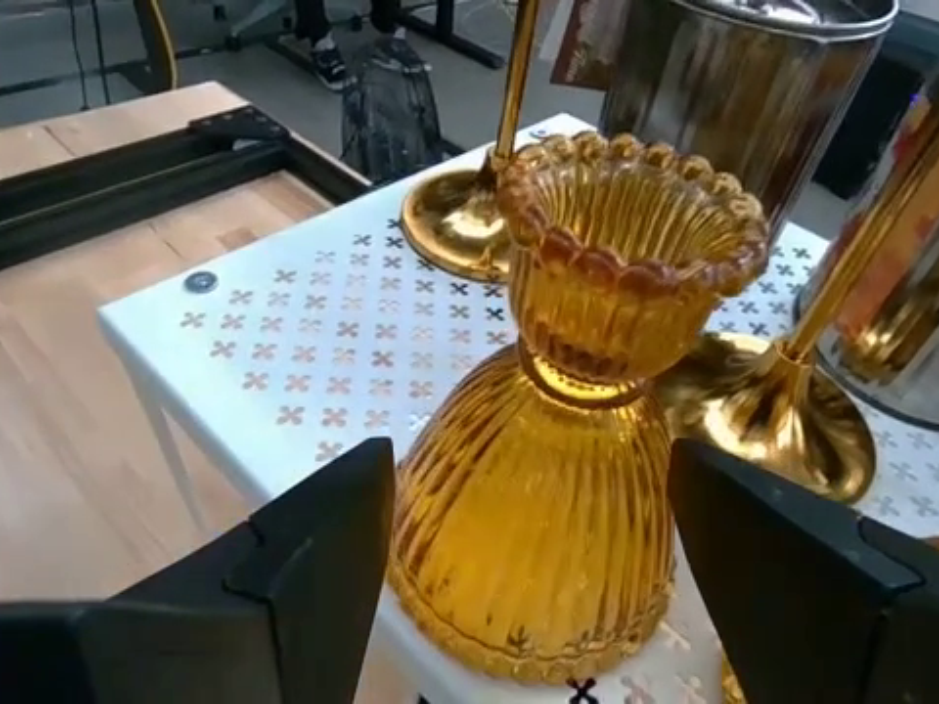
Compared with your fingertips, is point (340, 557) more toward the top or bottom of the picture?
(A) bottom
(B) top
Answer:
(A) bottom
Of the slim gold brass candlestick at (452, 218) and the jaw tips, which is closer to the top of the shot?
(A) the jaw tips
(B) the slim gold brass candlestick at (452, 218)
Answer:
(B) the slim gold brass candlestick at (452, 218)
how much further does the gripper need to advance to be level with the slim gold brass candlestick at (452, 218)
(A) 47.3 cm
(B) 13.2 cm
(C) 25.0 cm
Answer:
(B) 13.2 cm
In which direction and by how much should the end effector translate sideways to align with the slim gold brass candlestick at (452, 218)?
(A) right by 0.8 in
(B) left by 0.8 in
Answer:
(B) left by 0.8 in
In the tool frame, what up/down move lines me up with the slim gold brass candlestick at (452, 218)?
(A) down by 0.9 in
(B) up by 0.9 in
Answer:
(B) up by 0.9 in
